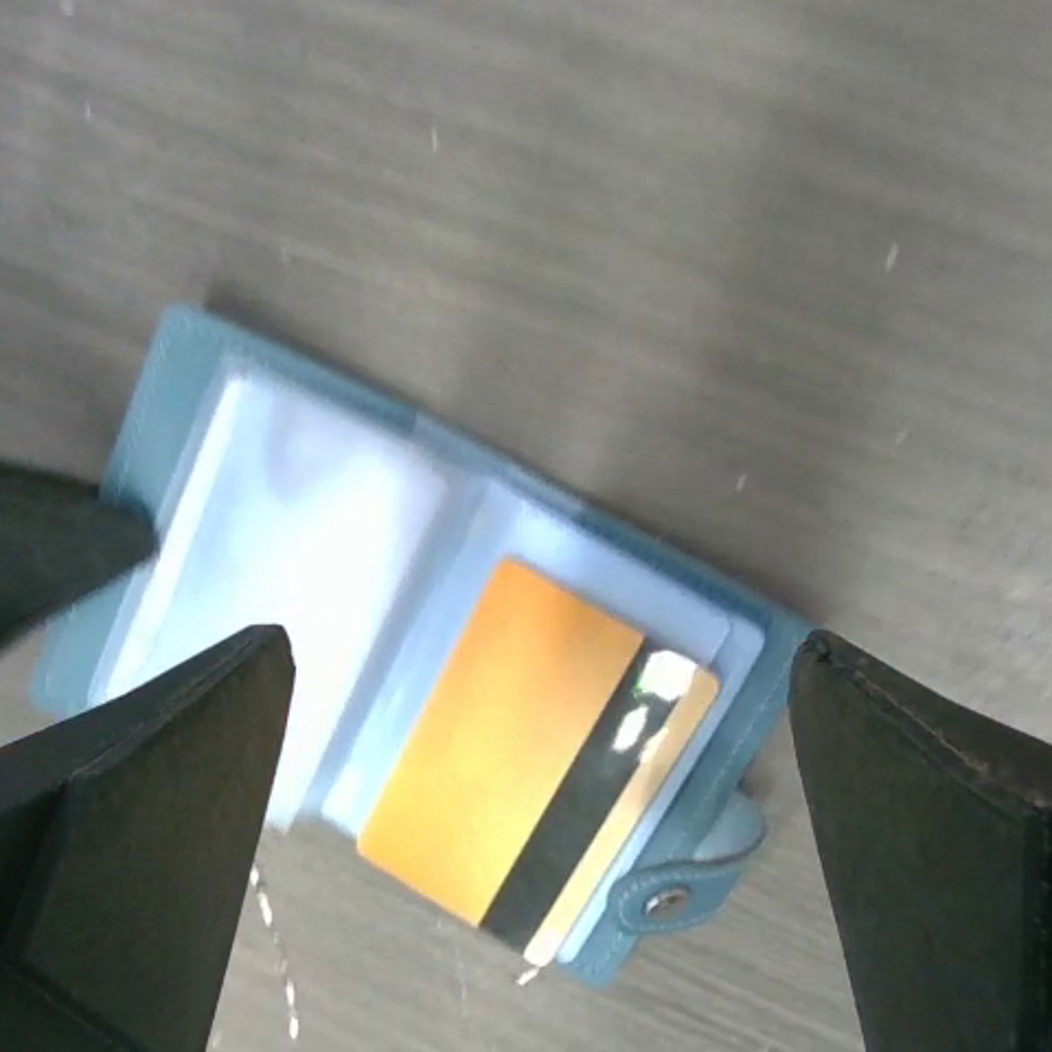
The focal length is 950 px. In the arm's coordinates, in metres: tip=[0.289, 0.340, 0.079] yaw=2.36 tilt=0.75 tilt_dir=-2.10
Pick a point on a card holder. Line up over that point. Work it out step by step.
Card holder: at (546, 667)
Spot straight below the gripper: (594, 584)
Gap right in the image ≈ -0.010 m
Gap up in the image ≈ -0.018 m
Image right, in the arm's axes = (cos(yaw), sin(yaw)) = (cos(2.36), sin(2.36)) = (-0.710, 0.704)
Image up, in the arm's axes = (-sin(yaw), cos(yaw)) = (-0.704, -0.710)
Move = gap right * image right + gap up * image up = -0.010 * (-0.710, 0.704) + (-0.018) * (-0.704, -0.710) = (0.020, 0.006) m
Target = tip + move = (0.289, 0.340) + (0.020, 0.006) = (0.309, 0.346) m
Distance to move = sqrt(0.020^2 + 0.006^2) = 0.021 m
Already lined up (within 0.02 m)? 0.021 >= 0.02, so no
